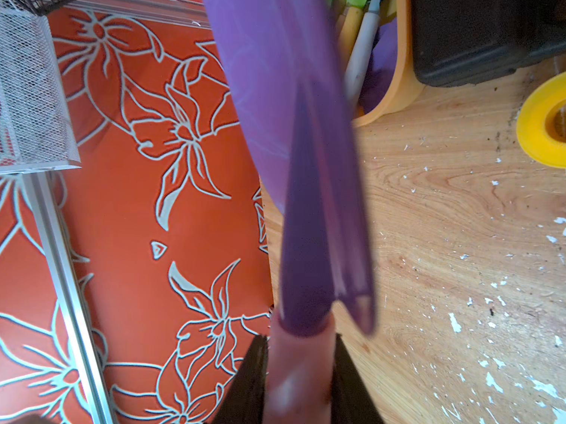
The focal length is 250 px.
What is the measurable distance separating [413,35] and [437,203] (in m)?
0.154

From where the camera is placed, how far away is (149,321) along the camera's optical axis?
62.1 cm

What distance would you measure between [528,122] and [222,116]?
603mm

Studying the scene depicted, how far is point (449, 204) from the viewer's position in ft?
0.820

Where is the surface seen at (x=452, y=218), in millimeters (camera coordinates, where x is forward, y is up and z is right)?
(250, -6, 175)

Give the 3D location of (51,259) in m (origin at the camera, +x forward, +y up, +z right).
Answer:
(0.508, -0.083, -0.437)

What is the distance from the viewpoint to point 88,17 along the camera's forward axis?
0.502 meters

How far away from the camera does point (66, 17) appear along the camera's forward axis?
0.488 meters

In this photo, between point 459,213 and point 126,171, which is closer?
point 459,213

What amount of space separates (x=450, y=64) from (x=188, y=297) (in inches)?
26.54

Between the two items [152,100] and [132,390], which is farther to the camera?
[132,390]

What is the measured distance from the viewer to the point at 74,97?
50.8 centimetres

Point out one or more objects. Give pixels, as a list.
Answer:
- purple shovel [288, 140]
- yellow ring [529, 137]

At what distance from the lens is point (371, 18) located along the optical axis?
0.861 ft

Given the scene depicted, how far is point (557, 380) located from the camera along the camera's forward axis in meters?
0.200

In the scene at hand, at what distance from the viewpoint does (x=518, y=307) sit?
0.214 metres

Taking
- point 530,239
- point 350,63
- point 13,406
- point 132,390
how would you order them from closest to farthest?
point 530,239 < point 350,63 < point 13,406 < point 132,390

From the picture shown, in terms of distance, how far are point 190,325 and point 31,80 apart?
21.98 inches
